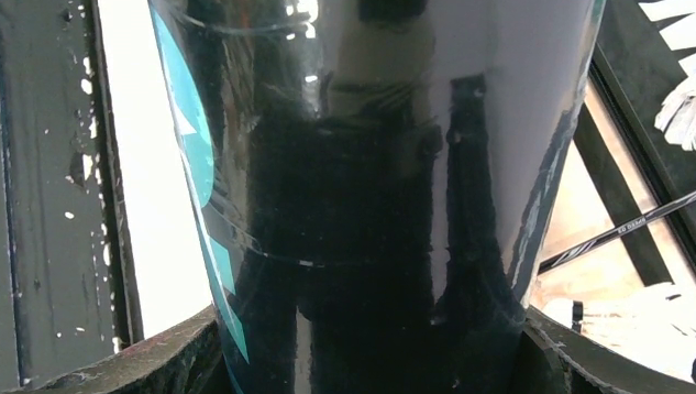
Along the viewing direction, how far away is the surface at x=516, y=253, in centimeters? The depth is 8cm.
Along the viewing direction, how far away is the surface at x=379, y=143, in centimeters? The depth is 6cm.
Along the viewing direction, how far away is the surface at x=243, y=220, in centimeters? The depth is 7cm.
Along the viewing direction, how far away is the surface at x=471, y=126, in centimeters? The depth is 6cm.
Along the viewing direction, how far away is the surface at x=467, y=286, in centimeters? The depth is 8cm.
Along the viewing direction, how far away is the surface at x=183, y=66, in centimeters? The depth is 7cm.
